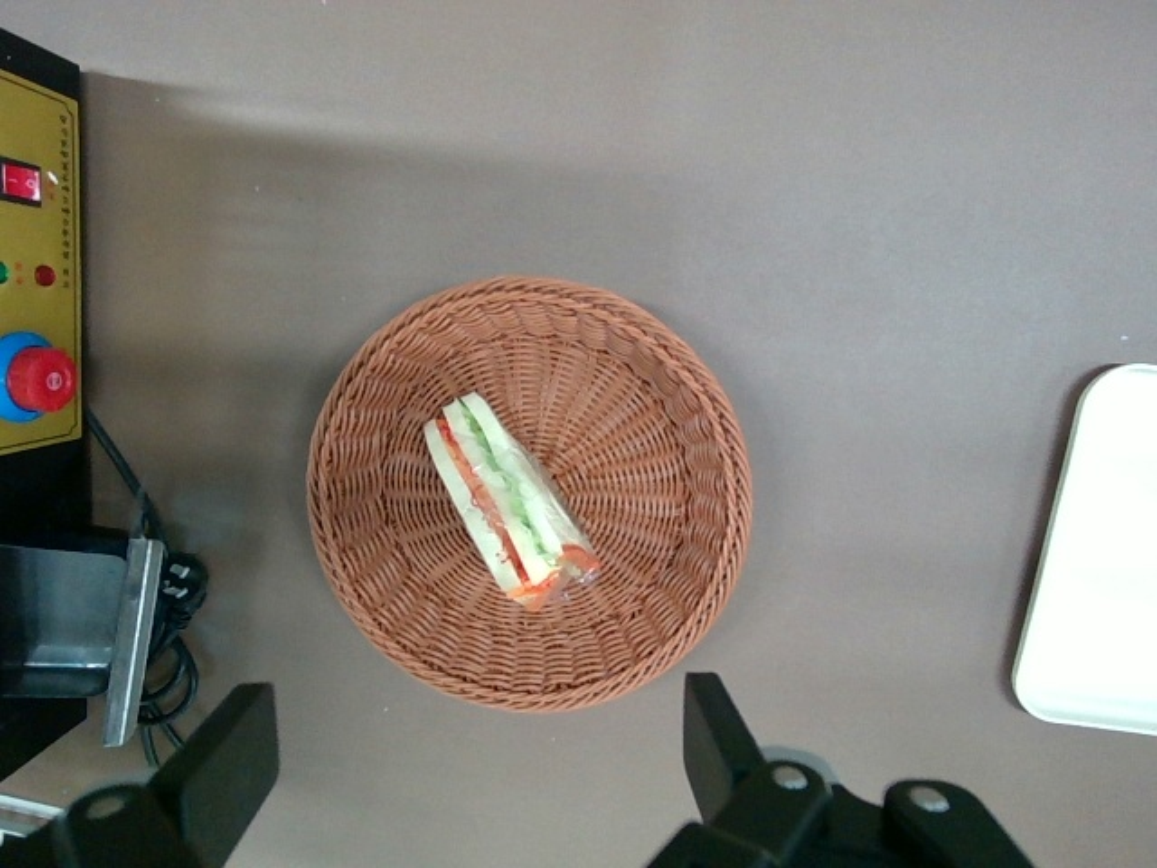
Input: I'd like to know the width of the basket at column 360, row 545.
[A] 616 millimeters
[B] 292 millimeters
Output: [B]
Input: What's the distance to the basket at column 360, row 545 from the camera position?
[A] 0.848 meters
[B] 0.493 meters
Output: [B]
